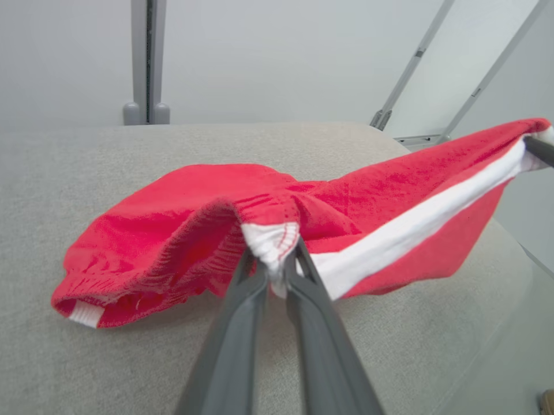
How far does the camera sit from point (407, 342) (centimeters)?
Roughly 29 centimeters
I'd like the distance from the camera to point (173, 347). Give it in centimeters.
Roughly 21 centimeters
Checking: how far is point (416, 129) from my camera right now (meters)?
Roughly 1.57 meters
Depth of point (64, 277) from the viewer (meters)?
Roughly 0.22 meters
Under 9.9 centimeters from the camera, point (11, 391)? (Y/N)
N
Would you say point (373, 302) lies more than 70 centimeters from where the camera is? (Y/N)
N
